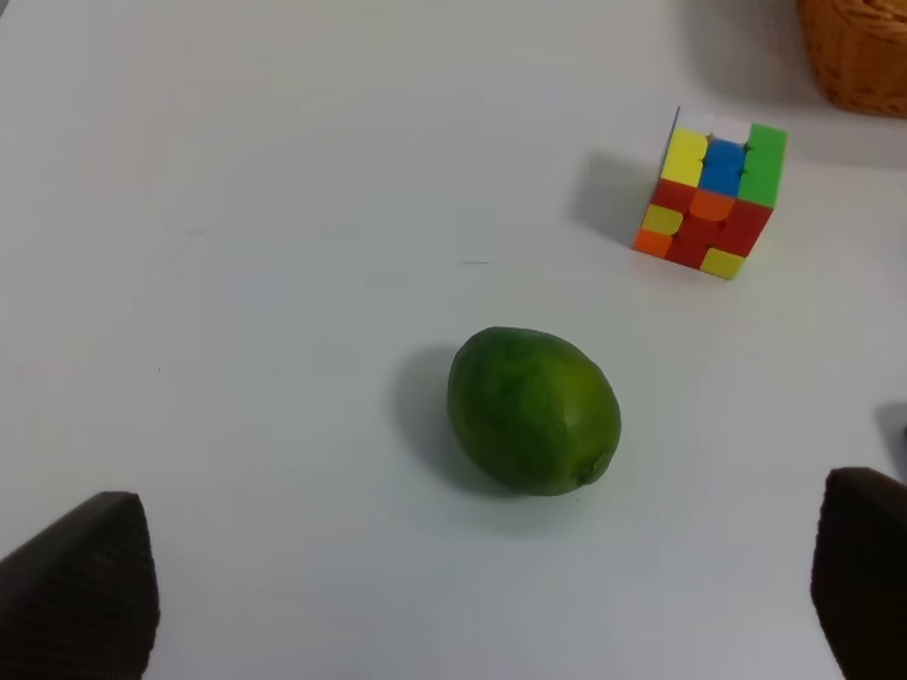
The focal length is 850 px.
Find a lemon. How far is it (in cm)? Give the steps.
Position in the image: (534, 410)
Edges: (448, 411), (620, 411)
Apparent span = 620 − 448 = 172 px
Actual span ≈ 5.4 cm
Depth = focal length × actual span ÷ apparent span = 850 × 5.4 ÷ 172 = 26.7 cm
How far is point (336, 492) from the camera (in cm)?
29.3
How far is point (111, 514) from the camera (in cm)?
10.9
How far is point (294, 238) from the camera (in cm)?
36.1
